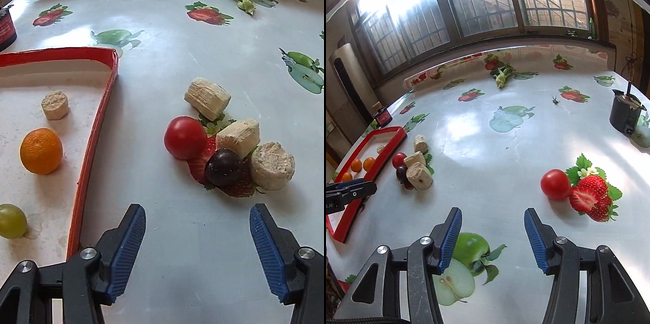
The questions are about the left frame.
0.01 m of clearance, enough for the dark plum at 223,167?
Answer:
No
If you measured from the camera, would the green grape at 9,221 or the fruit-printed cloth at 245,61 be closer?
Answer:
The green grape
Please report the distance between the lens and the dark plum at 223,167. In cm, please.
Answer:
Approximately 15.7 cm
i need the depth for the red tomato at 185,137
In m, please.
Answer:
Approximately 0.163 m
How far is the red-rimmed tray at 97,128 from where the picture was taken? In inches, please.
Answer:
Approximately 6.2 in
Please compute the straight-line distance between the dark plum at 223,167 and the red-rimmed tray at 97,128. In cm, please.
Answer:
Approximately 9.5 cm
